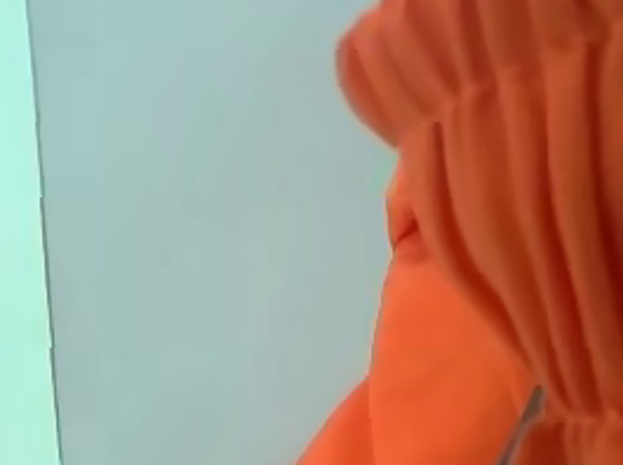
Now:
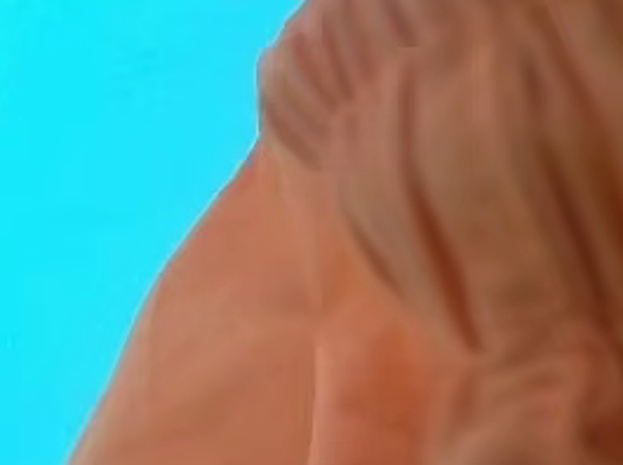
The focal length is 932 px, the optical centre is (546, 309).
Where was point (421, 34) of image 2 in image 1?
moved
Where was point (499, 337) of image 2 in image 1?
moved
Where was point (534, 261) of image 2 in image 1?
moved
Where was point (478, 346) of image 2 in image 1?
moved
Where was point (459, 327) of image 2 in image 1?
moved
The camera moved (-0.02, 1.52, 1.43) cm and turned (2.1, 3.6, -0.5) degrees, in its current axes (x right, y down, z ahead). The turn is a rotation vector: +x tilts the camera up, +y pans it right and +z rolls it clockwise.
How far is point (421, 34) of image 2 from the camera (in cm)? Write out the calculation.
Match in image 1: it moved, so can't triangulate
Depth ≈ 6.5 cm
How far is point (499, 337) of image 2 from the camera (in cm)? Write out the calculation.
Match in image 1: it moved, so can't triangulate
Depth ≈ 6.6 cm
